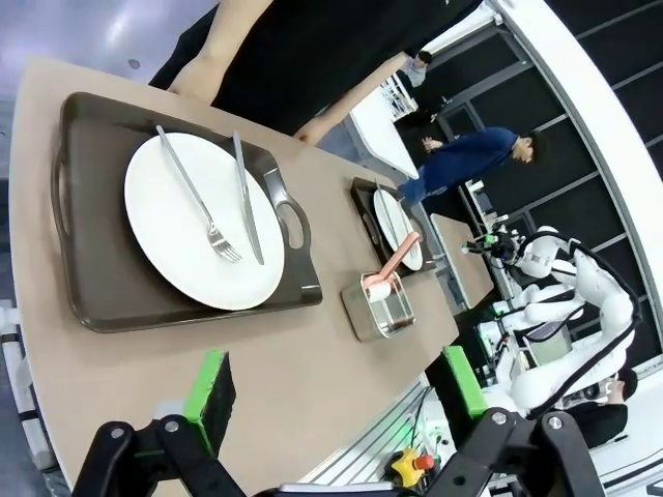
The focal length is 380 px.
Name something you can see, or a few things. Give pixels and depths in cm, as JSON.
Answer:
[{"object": "white plate", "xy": [200, 218], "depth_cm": 45.9}, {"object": "tan table", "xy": [299, 362], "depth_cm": 51.8}]

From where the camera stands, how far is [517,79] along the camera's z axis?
3.828 m

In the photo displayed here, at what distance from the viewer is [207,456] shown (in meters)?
0.083

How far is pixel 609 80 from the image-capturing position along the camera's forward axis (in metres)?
3.086

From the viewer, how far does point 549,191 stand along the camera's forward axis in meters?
3.836

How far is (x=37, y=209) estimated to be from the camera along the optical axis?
286 millimetres

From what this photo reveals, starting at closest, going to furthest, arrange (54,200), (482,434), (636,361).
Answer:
(482,434)
(54,200)
(636,361)

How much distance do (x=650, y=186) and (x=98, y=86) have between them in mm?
4646

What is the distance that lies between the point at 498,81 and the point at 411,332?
4280 millimetres

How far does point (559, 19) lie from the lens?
326.0 centimetres

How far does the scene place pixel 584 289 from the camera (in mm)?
951

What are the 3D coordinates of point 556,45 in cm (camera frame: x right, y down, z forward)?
(266.1, -246.6, 336.1)

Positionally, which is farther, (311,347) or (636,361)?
(636,361)

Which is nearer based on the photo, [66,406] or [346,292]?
[66,406]

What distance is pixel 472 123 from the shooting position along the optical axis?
13.909ft

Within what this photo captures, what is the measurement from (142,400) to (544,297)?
8.115 feet

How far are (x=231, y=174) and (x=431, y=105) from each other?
4568 mm

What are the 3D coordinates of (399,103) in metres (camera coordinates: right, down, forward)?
(0.383, -0.843, 1.954)
